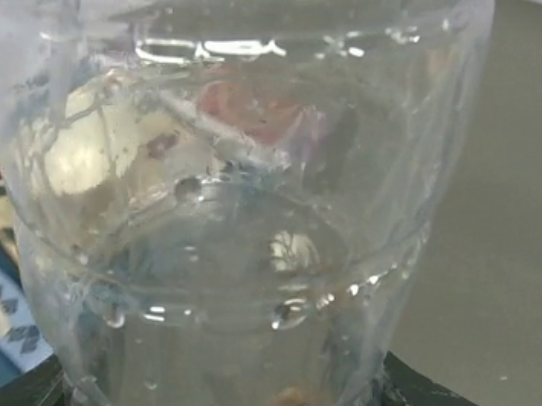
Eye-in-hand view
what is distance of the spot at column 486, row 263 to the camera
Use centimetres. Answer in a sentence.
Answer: Seen from the camera, the spot at column 486, row 263 lies at a depth of 50.6 cm.
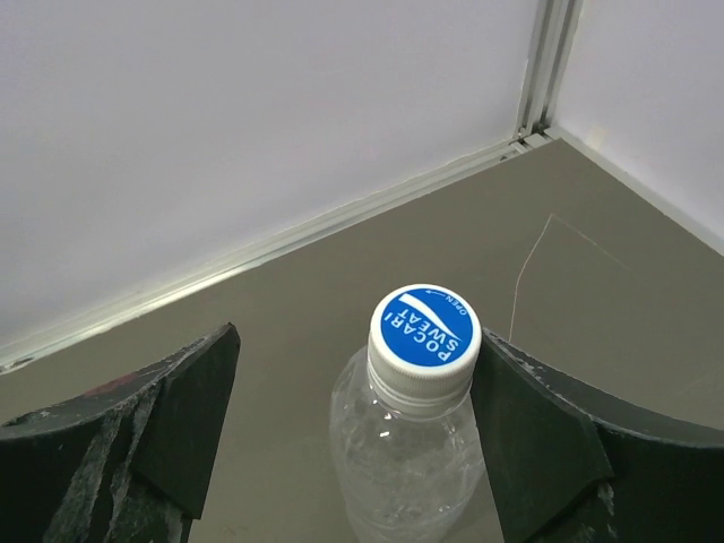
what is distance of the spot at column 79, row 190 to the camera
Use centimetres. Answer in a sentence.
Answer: Seen from the camera, the spot at column 79, row 190 lies at a depth of 37.6 cm.
